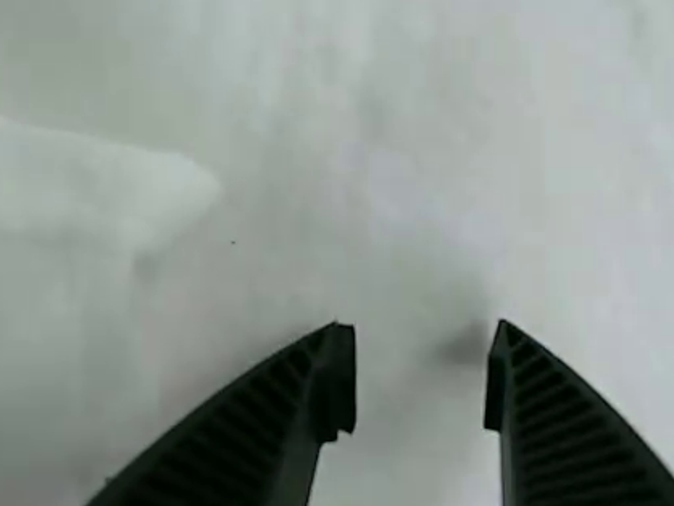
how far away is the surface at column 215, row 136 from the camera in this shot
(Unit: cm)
13.3 centimetres.
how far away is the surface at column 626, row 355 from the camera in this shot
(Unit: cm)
12.6 centimetres.
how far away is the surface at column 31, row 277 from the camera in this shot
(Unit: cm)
14.4 centimetres.
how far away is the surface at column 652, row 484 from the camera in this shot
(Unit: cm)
8.8 centimetres.
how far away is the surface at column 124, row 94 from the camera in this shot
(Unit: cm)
13.5 centimetres.
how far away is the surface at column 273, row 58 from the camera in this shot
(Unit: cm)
13.0 centimetres.
